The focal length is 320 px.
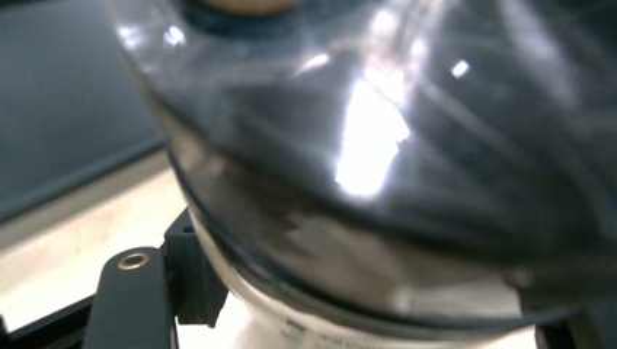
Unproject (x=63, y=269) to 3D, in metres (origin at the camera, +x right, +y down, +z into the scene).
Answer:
(-0.117, 0.045, 0.149)

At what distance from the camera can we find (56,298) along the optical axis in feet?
0.462

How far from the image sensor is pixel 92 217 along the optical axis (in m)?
0.166

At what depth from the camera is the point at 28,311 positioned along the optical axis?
0.448 feet

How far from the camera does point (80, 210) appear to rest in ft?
0.539

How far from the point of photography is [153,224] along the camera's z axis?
0.543ft

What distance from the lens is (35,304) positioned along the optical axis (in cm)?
13.9

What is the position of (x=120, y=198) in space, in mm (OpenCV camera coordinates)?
(-104, 13, 173)

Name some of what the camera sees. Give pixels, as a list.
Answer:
- jar (379, 181)

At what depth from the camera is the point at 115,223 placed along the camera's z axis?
165mm

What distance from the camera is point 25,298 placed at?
0.140 meters
